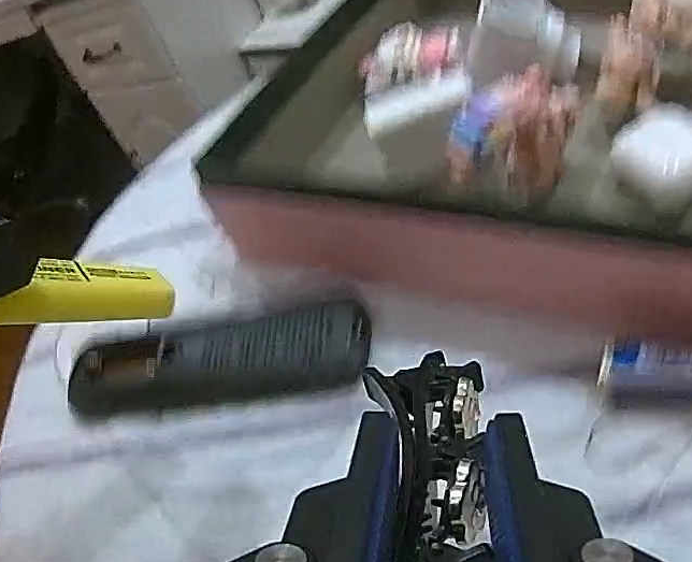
**Question:** how far away is point <275, 356> from the camera in this shot
A rough figure will do.
**Answer:** 265 millimeters from the camera.

**Question:** Find how much deeper point <56, 31> is than point <394, 1> in this image. A rough figure will do.
**Answer:** The gap is 732 millimeters.

**Question:** From where the camera is, is point <377, 105> the more distant one compared to point <337, 393>?
**Answer:** Yes.

**Question:** I'd like the distance from the camera to point <52, 459>. A rough figure will do.
**Answer:** Roughly 287 millimeters from the viewpoint.

**Question:** point <448, 47> further than 170 millimeters from cam
**Answer:** Yes.

